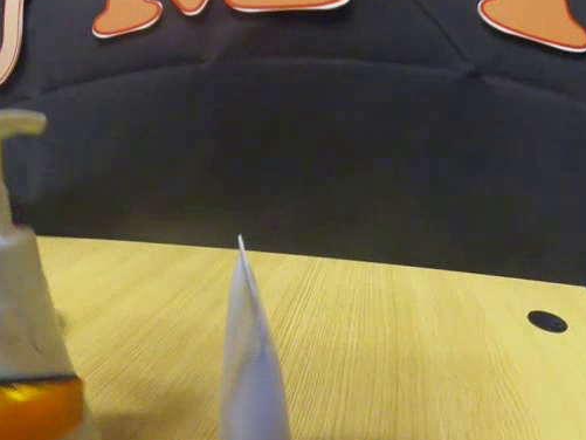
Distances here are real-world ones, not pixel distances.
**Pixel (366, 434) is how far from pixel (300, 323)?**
156 mm

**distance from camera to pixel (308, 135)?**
443 mm

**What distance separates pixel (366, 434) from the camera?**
205 mm

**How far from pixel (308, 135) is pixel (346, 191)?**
93 mm

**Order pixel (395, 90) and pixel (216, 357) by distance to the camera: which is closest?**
Pixel (216, 357)

